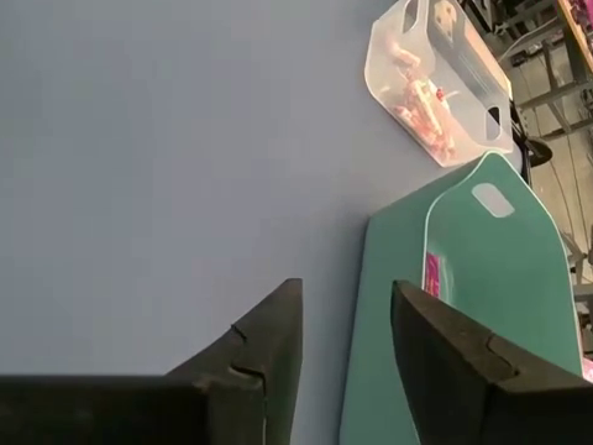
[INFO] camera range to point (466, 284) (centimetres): 42.8
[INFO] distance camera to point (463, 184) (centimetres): 34.0
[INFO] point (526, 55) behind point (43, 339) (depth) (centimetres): 358.1
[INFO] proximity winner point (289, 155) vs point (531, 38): point (289, 155)
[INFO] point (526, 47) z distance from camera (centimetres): 336.0
